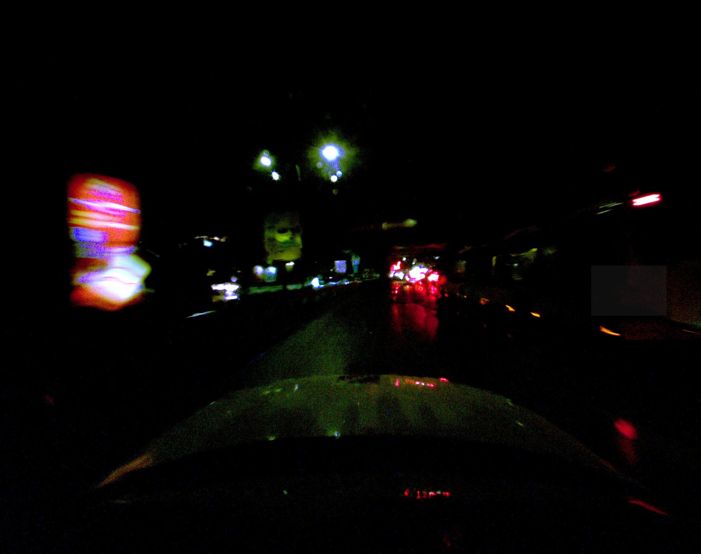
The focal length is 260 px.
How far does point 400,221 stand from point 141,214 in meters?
26.1

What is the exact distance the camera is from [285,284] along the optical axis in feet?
178

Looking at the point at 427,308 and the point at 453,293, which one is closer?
the point at 427,308

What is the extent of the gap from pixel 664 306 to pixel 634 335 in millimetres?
607

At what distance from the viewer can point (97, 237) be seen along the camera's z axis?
6.74 m

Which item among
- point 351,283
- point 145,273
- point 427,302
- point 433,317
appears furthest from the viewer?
point 351,283

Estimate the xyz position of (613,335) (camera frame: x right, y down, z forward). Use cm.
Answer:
(482, 110, 490)

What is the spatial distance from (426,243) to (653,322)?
27.7m

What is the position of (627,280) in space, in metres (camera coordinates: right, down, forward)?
(4.76, 0.09, 4.59)

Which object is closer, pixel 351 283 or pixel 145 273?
pixel 145 273

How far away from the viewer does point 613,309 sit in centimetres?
488

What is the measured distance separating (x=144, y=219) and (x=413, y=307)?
10.8 metres

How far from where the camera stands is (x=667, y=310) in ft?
14.1

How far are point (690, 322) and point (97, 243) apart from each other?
489 inches

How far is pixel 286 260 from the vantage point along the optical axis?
15.7 m

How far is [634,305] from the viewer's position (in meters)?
4.44

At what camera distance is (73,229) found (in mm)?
6661

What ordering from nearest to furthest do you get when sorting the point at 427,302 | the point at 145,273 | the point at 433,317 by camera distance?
the point at 145,273 → the point at 433,317 → the point at 427,302

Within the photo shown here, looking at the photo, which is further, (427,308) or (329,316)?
(427,308)

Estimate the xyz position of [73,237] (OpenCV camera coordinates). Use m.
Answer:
(-7.13, -0.95, 6.63)

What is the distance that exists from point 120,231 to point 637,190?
1137cm

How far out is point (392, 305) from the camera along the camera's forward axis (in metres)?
14.1

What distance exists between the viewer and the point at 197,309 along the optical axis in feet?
36.2
